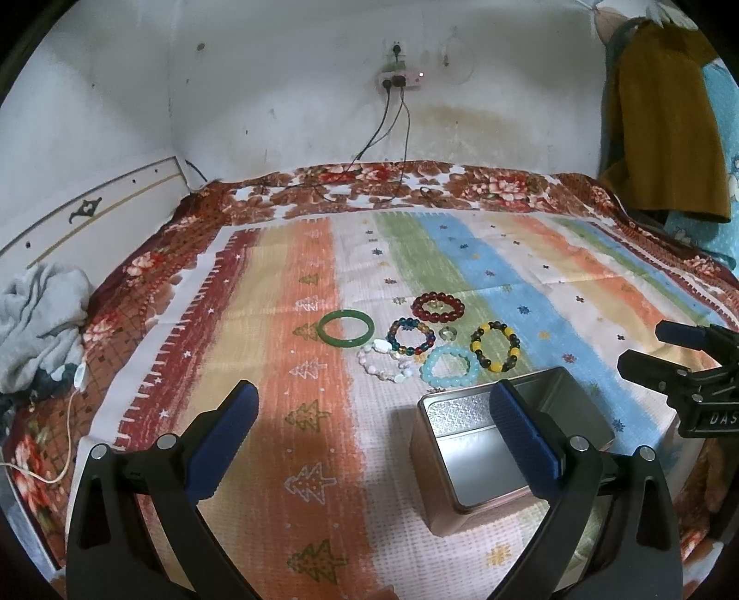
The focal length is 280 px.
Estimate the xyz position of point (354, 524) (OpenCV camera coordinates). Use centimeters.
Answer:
(-1.5, 16.3, 16.5)

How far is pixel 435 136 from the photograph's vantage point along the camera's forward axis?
3.357 feet

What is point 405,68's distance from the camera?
828mm

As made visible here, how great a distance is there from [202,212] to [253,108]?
1.644 ft

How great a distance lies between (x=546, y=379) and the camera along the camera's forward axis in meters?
0.214

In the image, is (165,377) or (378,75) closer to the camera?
(165,377)

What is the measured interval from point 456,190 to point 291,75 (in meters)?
0.815

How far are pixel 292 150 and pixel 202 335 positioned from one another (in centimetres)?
94.9

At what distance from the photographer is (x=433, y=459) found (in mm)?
157

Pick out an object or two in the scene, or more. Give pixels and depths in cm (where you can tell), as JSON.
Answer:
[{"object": "striped bedspread", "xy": [287, 295], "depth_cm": 43.3}, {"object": "pale blue bead bracelet", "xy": [450, 365]}, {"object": "mustard garment", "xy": [665, 124]}, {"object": "wall socket", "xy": [399, 80], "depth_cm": 82.3}, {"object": "small ring", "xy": [446, 333]}]

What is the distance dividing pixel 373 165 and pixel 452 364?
973 mm

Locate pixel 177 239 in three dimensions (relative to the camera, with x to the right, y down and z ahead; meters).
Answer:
(-0.546, -0.183, 0.634)

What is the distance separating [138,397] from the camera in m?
0.237

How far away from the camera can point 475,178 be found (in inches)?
38.58

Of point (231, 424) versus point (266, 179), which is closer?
point (231, 424)

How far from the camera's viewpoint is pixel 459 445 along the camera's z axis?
22.1cm

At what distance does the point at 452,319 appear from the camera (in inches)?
14.97

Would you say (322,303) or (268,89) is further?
(268,89)
